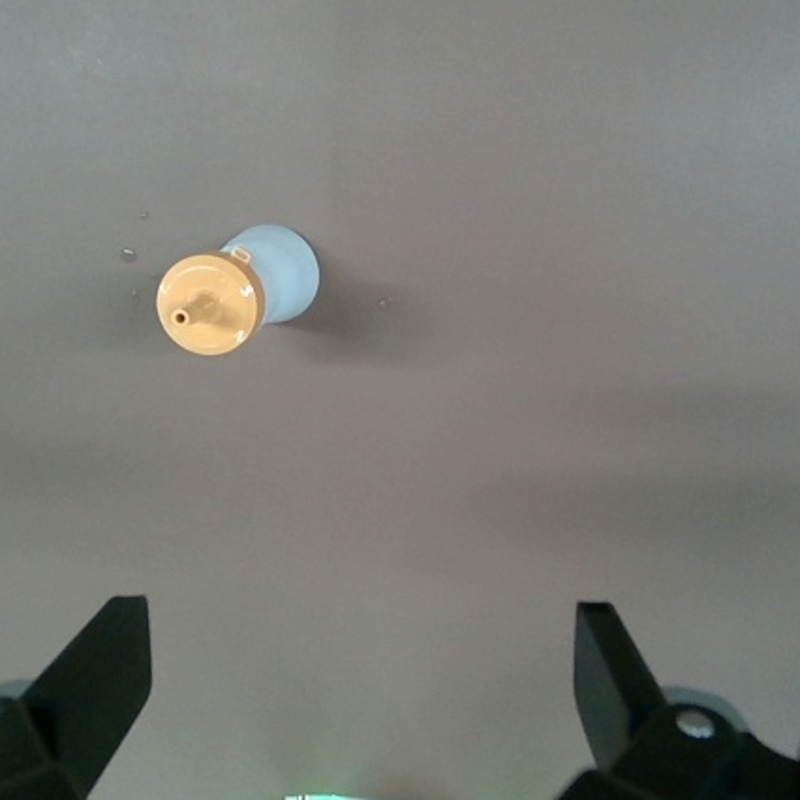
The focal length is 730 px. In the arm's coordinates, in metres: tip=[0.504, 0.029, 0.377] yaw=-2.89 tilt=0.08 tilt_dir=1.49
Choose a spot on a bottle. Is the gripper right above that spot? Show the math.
Bottle: pixel (233, 292)
Spot straight below the gripper: (409, 334)
Offset right in the image ≈ -0.086 m
Offset up in the image ≈ 0.050 m
Image right, in the arm's axes = (cos(yaw), sin(yaw)) = (cos(-2.89), sin(-2.89)) = (-0.969, -0.249)
Image up, in the arm's axes = (-sin(yaw), cos(yaw)) = (0.249, -0.969)
Move = offset right · image right + offset up · image up = -0.086 · (-0.969, -0.249) + 0.050 · (0.249, -0.969) = (0.096, -0.027) m
Target = tip + move = (0.504, 0.029) + (0.096, -0.027) = (0.600, 0.002) m
Length of the move = √(0.096² + (-0.027)²) = 0.100 m
Lined up (within 0.02 m)? 0.100 ≥ 0.02, so no
